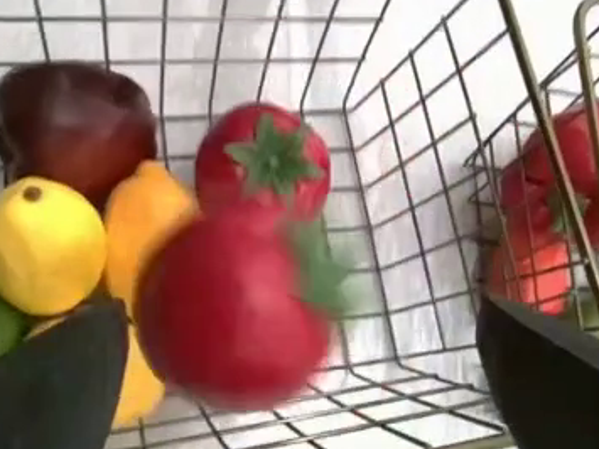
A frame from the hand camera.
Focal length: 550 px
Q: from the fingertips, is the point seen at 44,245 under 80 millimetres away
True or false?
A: false
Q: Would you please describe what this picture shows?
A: A gripper is over a wire basket holding red tomatoes, yellow and orange fruits and a dark reddish-purple fruit, with more red produce in another wire basket on the right.
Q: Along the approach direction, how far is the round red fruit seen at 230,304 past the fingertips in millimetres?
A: about 21 millimetres
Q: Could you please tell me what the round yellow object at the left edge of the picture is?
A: A yellow fruit, possibly a lemon.
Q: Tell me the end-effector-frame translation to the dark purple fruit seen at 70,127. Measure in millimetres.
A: 92 millimetres to the left, then 13 millimetres up, then 150 millimetres forward
